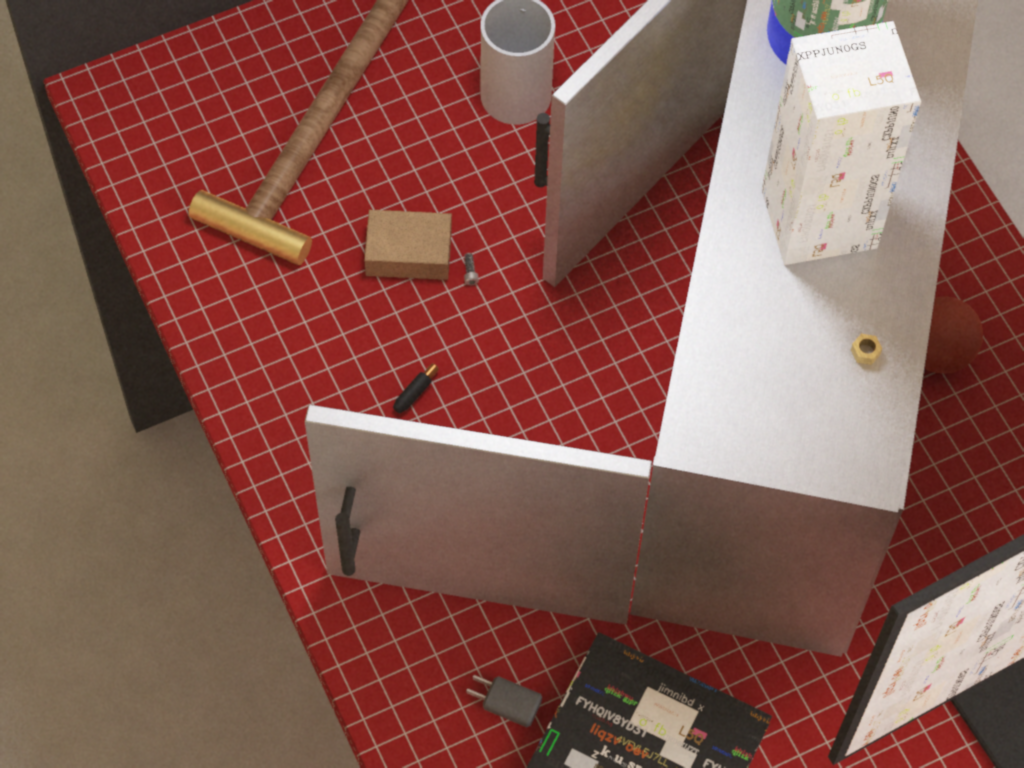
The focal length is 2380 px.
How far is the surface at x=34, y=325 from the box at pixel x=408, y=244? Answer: approx. 3.2 ft
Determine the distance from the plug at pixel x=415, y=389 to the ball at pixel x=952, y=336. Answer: approx. 1.5 ft
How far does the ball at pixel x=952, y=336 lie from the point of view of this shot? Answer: approx. 6.6 ft
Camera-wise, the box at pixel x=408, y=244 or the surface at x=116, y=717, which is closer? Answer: the box at pixel x=408, y=244
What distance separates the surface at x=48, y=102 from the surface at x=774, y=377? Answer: approx. 2.8 ft
